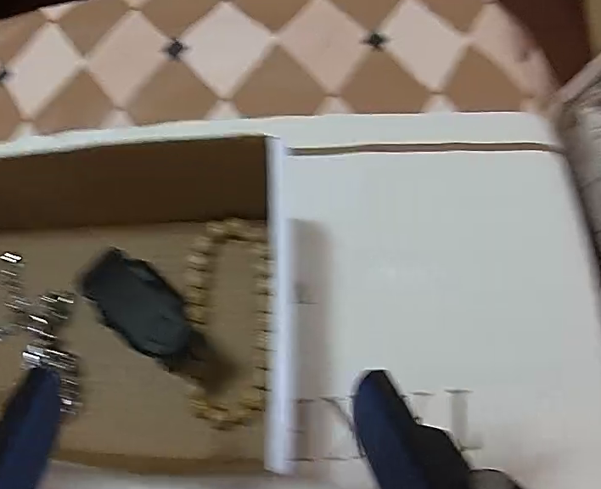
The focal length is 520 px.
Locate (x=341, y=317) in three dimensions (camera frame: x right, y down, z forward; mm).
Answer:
(19, 33, 242)

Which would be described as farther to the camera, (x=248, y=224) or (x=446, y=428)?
(x=248, y=224)

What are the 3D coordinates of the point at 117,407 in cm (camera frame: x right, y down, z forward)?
(-8.3, 7.6, 22.4)

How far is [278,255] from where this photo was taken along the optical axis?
17.6cm

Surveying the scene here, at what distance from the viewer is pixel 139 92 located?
0.938 feet

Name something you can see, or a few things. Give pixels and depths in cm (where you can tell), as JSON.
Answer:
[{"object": "wooden bead bracelet", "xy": [232, 319]}, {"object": "tabletop", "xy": [253, 30], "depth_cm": 30.2}]

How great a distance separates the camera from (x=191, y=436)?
221 millimetres

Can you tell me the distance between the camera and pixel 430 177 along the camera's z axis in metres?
0.268

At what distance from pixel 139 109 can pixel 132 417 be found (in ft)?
0.555

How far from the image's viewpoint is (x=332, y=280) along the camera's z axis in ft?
0.815

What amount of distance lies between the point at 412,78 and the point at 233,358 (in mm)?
185

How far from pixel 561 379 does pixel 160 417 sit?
7.66 inches

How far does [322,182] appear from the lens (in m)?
0.267

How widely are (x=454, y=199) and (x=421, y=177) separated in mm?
21

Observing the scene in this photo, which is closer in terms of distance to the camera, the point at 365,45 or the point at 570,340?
the point at 570,340

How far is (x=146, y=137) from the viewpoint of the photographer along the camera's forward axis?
0.192 m

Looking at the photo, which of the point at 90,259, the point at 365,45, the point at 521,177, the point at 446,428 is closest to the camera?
the point at 446,428

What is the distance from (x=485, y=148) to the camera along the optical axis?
0.275 m
